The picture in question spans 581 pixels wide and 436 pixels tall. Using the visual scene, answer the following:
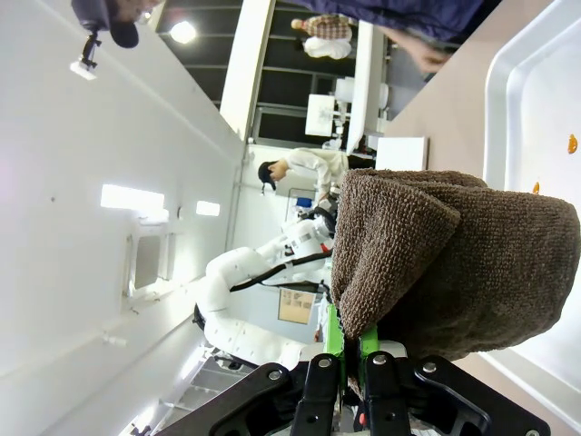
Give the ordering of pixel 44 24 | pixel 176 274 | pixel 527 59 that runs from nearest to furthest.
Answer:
pixel 527 59 < pixel 44 24 < pixel 176 274

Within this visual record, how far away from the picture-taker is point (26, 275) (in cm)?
152.4

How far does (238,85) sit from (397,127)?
526.0 cm

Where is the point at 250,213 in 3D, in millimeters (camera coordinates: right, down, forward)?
(-631, -264, 5886)

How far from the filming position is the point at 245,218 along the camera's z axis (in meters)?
5.872

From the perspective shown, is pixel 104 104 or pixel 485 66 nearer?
pixel 485 66

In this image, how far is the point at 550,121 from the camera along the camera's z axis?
0.242 m

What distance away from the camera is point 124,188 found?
2.548 meters

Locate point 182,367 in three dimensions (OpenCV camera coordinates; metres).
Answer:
(-1.384, 1.883, 4.069)

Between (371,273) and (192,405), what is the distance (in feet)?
14.457

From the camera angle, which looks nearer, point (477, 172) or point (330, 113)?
point (477, 172)

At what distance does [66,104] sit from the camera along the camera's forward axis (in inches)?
67.14

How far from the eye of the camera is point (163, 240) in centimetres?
334.6

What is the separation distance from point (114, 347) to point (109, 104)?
200.5cm

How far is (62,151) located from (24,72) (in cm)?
61.2

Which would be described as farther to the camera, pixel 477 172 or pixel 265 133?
pixel 265 133

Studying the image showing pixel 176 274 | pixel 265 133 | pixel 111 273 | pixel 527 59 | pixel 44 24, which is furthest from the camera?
pixel 265 133

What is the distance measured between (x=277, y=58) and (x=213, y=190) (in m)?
2.999

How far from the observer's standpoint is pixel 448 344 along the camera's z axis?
129mm

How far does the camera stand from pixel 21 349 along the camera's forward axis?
142.4 cm

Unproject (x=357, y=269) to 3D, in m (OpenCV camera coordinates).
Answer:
(0.027, 0.016, 0.123)

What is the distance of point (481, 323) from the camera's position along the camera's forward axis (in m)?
0.122

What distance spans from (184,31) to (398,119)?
451.3 cm
